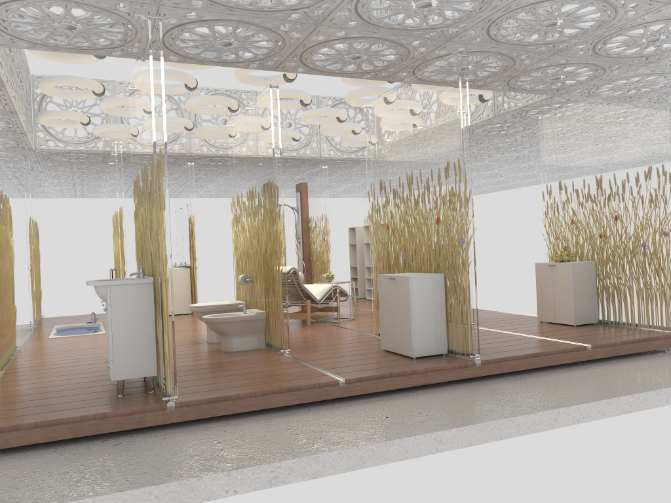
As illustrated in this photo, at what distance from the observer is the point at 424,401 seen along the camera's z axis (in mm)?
4281

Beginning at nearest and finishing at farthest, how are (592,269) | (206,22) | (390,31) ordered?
(206,22), (390,31), (592,269)

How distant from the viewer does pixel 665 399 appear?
4.35 meters

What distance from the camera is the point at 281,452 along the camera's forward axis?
10.8 ft

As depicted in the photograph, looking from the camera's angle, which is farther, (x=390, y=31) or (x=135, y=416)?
(x=390, y=31)

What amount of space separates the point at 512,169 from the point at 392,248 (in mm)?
9133

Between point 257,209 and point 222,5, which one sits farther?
point 257,209

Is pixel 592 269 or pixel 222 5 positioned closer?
pixel 222 5

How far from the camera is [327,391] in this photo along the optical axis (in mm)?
4264

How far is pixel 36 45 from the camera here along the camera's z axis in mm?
4872

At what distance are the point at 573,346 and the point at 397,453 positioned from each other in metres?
2.64

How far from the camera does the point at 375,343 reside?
237 inches

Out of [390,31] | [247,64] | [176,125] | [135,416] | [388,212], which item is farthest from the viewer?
[176,125]

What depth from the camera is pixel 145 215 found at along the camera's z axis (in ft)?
14.7

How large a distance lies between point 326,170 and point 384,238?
5.04m

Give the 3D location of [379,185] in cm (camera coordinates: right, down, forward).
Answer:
(47, -71, 627)

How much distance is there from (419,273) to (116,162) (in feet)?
15.5

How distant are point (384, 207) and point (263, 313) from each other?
5.53ft

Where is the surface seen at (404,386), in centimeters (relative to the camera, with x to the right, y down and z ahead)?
(54, 105, 452)

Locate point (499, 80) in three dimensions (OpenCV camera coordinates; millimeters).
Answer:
(1820, -1900, 6444)

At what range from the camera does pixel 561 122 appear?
7.15 m

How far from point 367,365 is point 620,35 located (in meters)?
3.70

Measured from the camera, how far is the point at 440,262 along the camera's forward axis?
5255 mm
